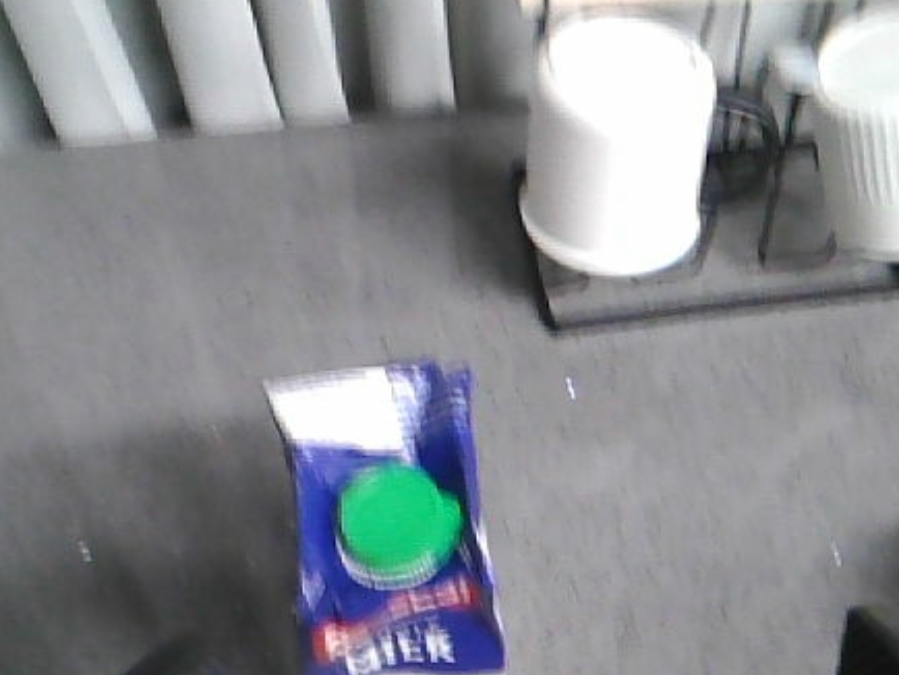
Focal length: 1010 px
> Which is narrower when measured in real life, the green cap at pixel (398, 522) or the cup?
A. the green cap
B. the cup
A
> The cup stays where it is. Does the green cap at pixel (398, 522) need to be moved left or right to reach it?
A. left
B. right
B
> To get the cup over to the green cap at pixel (398, 522), would it have to move closer to the camera or farther from the camera?
A. closer
B. farther
A
